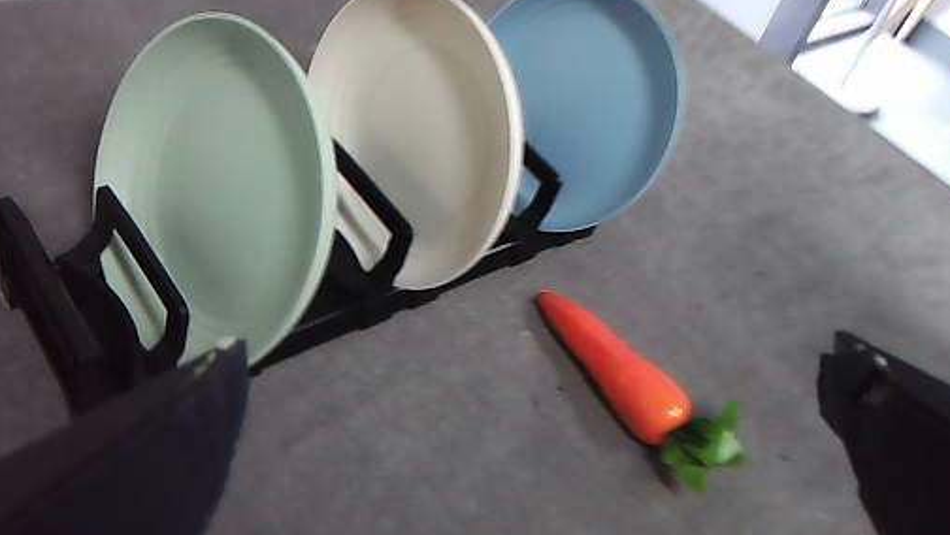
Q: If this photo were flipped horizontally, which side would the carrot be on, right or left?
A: left
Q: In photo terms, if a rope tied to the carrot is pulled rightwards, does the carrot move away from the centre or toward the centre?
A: away from the centre
